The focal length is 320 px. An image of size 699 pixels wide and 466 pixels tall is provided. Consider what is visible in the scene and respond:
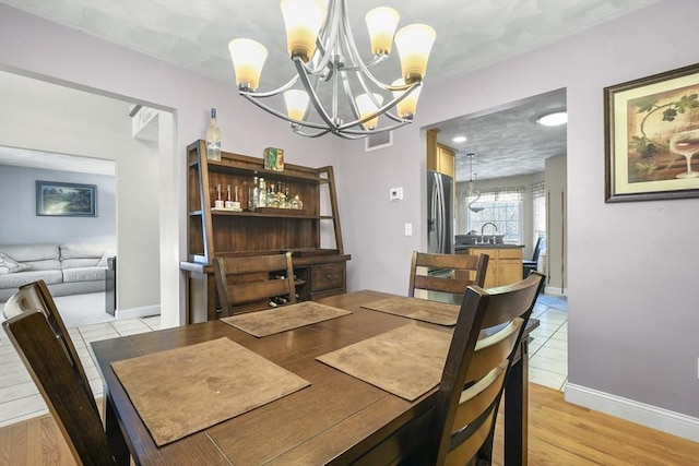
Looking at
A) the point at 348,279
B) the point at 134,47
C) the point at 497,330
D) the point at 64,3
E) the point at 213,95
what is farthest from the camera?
the point at 348,279

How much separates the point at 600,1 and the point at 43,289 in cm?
278

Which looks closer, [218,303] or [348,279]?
[218,303]

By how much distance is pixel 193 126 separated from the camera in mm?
2549

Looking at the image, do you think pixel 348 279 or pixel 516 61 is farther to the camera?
pixel 348 279

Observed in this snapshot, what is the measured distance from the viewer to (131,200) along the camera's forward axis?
4.35 meters

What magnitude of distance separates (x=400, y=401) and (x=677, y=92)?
2.28 metres

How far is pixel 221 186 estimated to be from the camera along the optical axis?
2672 millimetres

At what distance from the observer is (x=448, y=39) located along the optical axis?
211cm

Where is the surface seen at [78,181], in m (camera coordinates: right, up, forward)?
(-5.55, 1.05, 6.53)

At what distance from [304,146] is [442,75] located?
1.47m

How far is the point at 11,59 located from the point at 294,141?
1.96 metres

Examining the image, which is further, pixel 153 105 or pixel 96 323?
pixel 96 323

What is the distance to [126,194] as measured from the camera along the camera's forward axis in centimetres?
430

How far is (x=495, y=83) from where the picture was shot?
243 cm

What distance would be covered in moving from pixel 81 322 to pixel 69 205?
375cm

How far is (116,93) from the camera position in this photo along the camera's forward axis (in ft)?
7.15

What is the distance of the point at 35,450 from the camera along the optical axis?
64.6 inches

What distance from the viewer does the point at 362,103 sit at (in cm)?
176

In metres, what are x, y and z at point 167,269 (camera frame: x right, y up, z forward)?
(-1.58, -0.31, 2.77)

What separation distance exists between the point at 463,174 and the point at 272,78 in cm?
545

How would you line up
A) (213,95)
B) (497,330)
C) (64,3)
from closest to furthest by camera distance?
(497,330), (64,3), (213,95)

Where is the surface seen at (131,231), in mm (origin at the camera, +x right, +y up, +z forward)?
(-2939, 15, 4309)
